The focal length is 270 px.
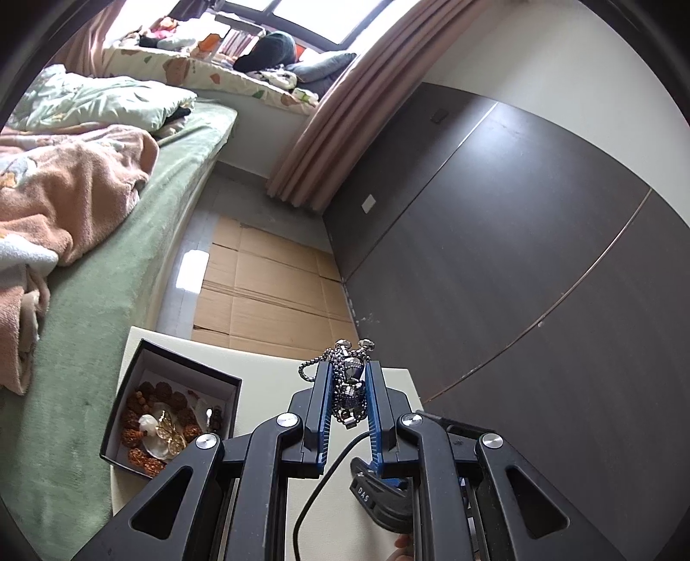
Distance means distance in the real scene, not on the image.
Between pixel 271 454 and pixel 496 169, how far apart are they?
100.0 centimetres

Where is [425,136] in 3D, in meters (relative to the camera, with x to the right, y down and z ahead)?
(0.382, -0.797, 1.077)

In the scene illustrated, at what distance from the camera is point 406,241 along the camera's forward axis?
1.044 m

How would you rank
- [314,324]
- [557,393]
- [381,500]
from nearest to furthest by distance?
[381,500] < [557,393] < [314,324]

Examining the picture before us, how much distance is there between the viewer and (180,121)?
1.808ft

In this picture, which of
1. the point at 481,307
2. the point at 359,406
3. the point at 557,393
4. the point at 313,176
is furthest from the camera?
the point at 313,176

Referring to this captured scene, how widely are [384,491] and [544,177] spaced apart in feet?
2.909

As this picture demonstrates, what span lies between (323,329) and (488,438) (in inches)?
39.66

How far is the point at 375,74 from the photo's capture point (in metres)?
1.031

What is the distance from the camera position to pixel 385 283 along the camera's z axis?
3.582ft

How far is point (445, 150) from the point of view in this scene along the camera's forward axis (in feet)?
3.128

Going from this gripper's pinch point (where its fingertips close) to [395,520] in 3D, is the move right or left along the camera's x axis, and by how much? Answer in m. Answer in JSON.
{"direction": "right", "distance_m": 0.038}

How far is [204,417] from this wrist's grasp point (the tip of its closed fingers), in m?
0.162

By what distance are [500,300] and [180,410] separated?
2.500 feet

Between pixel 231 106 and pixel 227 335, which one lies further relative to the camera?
pixel 231 106

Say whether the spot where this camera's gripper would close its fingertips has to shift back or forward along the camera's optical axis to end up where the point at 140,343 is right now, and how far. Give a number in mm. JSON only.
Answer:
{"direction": "forward", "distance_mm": 44}

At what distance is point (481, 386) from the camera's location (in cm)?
65.0

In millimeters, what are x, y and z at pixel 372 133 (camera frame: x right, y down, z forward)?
(149, -965, 1317)

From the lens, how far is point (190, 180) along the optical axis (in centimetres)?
51.2

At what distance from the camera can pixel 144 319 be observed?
32.5cm

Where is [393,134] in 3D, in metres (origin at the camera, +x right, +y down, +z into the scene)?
(0.271, -0.955, 1.304)

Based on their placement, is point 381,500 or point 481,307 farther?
point 481,307

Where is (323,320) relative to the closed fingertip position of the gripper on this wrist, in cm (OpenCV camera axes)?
(-9.7, 5.2, 96.8)

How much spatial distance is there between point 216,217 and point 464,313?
1.144 metres

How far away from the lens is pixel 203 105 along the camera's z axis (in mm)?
869

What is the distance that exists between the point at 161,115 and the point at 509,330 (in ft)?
3.578
